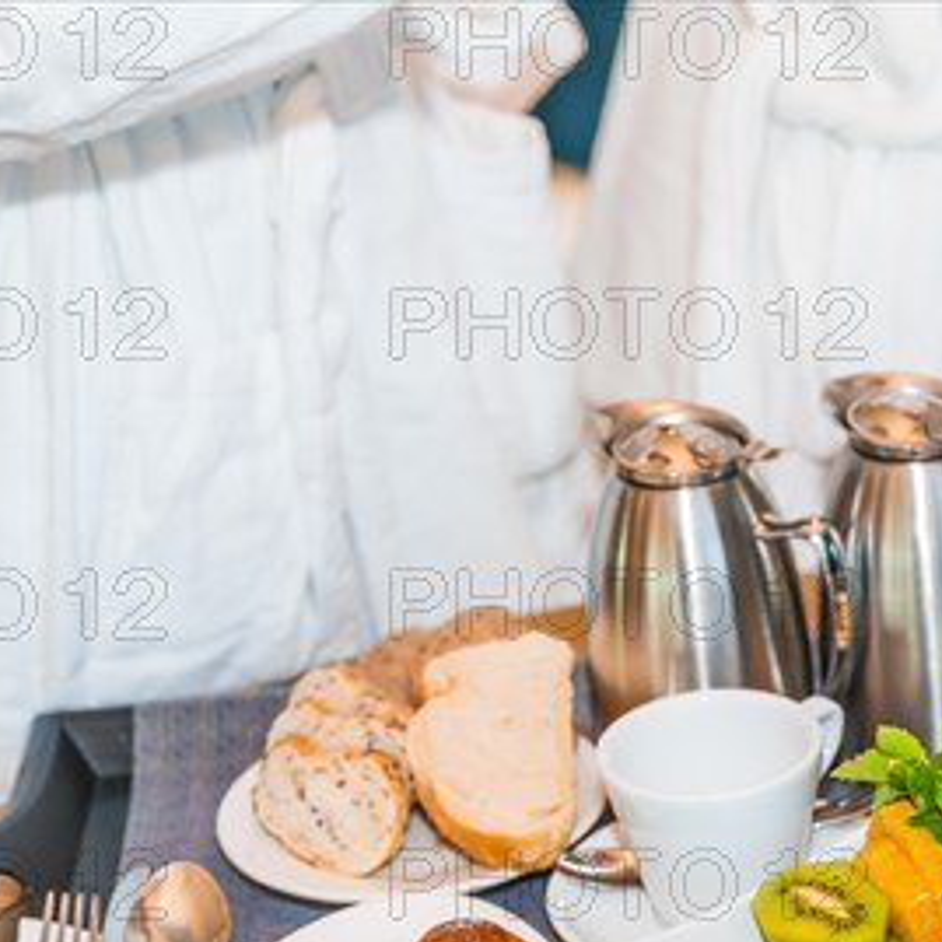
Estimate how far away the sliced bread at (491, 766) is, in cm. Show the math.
Opposite edges: (493, 639), (491, 868)
Physical span across the view ~ 12.8 cm
Span in the image = sqrt((493 - 491)**2 + (868 - 639)**2) = 229 px
Focal length ~ 2470 px
Depth = focal length * physical span / span in the image = 2470 * 12.8 / 229 = 138.1 cm
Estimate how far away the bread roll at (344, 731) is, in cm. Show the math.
Opposite edges: (271, 725), (404, 735)
Physical span across the view ~ 7.6 cm
Span in the image = sqrt((404 - 271)**2 + (735 - 725)**2) = 133 px
Depth = focal length * physical span / span in the image = 2470 * 7.6 / 133 = 141.1 cm
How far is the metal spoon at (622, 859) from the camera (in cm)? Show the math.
Opposite edges: (556, 871), (871, 806)
Physical span across the view ~ 17.1 cm
Span in the image = sqrt((871 - 556)**2 + (871 - 806)**2) = 322 px
Depth = focal length * physical span / span in the image = 2470 * 17.1 / 322 = 131.2 cm
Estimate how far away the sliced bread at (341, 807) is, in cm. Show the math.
Opposite edges: (251, 807), (411, 807)
Physical span across the view ~ 8.8 cm
Span in the image = 411 - 251 = 160 px
Depth = focal length * physical span / span in the image = 2470 * 8.8 / 160 = 135.8 cm
